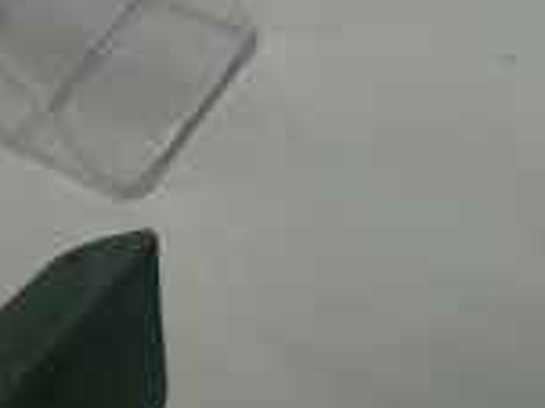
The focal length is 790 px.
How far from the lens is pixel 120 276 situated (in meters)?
0.088

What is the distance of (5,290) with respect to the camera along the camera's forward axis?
20.0 centimetres

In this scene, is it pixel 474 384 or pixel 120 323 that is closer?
pixel 120 323

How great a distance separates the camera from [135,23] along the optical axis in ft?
0.590

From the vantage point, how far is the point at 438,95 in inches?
7.59

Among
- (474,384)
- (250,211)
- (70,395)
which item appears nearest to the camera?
(70,395)

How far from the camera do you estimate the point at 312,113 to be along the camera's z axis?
0.201 metres

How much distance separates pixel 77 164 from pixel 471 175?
94mm

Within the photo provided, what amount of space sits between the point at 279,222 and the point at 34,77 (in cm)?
6.1

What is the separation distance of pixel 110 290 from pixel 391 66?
0.440 ft

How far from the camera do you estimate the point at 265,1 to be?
0.745 feet

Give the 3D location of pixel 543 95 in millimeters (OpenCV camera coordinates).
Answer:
(66, -26, 184)

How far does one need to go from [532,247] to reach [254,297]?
0.063 meters

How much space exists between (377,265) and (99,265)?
0.094 meters

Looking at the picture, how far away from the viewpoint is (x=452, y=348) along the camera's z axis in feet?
0.519

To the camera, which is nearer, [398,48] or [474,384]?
[474,384]

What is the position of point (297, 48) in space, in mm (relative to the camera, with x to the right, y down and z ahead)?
(8, -42, 214)

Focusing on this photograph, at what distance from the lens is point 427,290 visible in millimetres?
167

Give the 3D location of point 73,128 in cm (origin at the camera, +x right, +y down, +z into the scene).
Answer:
(-4.2, -1.6, 18.0)

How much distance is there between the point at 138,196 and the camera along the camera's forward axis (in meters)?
0.203

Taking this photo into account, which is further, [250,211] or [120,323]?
[250,211]

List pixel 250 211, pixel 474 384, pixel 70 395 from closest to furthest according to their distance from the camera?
pixel 70 395 < pixel 474 384 < pixel 250 211
